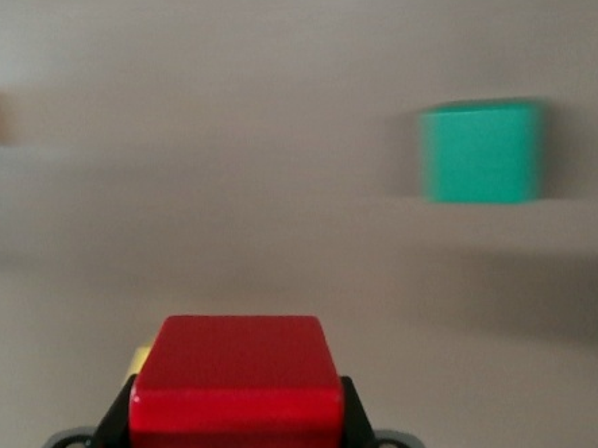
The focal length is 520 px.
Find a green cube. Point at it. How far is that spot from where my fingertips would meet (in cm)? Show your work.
Where the fingertips would meet: at (245, 404), depth: about 16.4 cm
Green cube: at (483, 154), depth: about 26.1 cm
Ahead = object depth - fingertip depth = 26.1 - 16.4 = 9.7 cm
Right of the fingertips: about 11.3 cm
Down from the fingertips: about -9.0 cm
Distance = sqrt(ahead^2 + right^2 + down^2) = sqrt(9.7^2 + 11.3^2 + (-9.0)^2) = 17.4 cm
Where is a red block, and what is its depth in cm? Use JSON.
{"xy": [230, 421], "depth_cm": 12.4}
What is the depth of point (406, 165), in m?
0.330
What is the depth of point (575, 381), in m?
0.317
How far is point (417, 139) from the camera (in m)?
0.322
